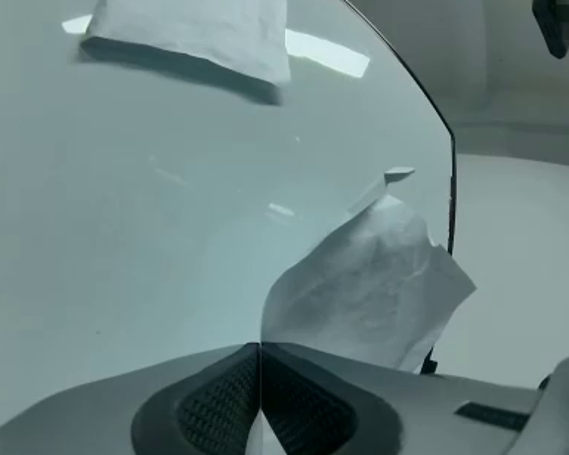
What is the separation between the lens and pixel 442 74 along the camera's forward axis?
1634mm

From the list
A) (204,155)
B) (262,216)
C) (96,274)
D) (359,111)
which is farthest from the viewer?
(359,111)

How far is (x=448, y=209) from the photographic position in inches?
17.23

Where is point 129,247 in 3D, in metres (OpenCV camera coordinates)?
(-0.107, 0.014, 0.132)

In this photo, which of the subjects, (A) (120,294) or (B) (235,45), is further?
(B) (235,45)

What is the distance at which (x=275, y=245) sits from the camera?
19.6 centimetres

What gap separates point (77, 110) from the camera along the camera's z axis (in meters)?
0.115

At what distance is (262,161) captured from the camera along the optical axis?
0.197 metres

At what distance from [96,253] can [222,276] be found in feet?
0.308

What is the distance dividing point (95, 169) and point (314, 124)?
21.4 cm

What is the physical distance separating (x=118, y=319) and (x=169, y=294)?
0.040m

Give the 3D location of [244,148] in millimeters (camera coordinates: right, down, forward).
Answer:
(-34, -70, 189)

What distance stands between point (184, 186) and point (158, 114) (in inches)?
2.54

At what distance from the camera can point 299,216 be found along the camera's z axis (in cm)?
21.3

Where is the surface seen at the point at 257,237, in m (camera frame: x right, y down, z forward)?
(-0.022, 0.008, 0.187)

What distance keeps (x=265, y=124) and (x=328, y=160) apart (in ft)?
0.268

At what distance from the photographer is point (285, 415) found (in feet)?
0.242

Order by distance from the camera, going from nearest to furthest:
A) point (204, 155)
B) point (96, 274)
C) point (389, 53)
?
point (96, 274)
point (204, 155)
point (389, 53)

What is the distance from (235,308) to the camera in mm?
170

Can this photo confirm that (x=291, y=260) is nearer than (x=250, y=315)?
No

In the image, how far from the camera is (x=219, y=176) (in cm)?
17.4

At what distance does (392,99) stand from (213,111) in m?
0.333
